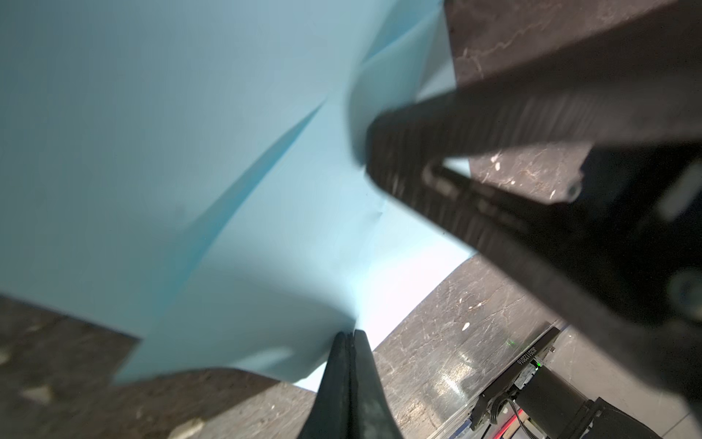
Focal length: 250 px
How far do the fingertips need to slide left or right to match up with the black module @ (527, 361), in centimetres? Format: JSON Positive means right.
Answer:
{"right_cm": 24.1}
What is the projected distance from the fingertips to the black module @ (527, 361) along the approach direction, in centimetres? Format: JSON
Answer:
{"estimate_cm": 14.4}
